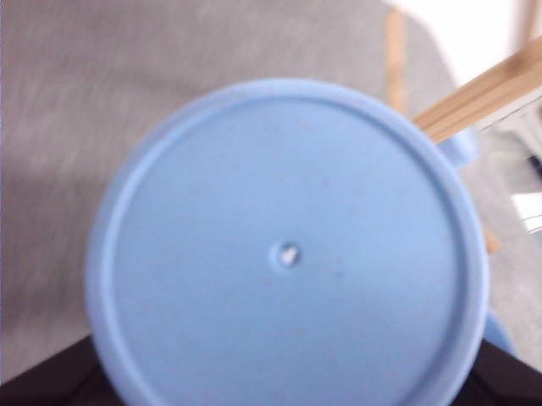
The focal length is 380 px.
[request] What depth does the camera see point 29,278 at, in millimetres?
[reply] 228
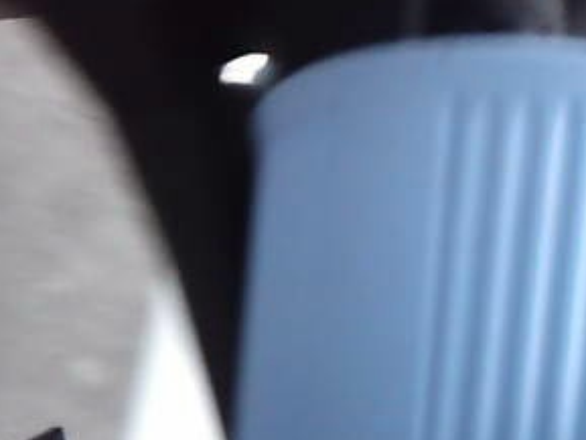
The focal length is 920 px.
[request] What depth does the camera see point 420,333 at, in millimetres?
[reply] 77
